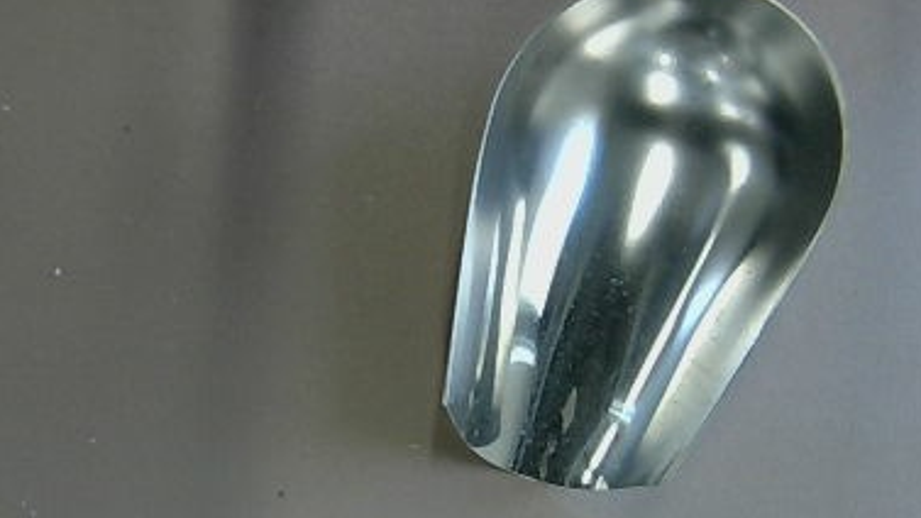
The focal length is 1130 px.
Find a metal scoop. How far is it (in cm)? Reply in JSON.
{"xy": [653, 245], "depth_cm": 32.1}
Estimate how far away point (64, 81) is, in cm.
35.1
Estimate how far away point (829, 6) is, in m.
0.35
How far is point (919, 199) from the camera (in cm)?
34.6
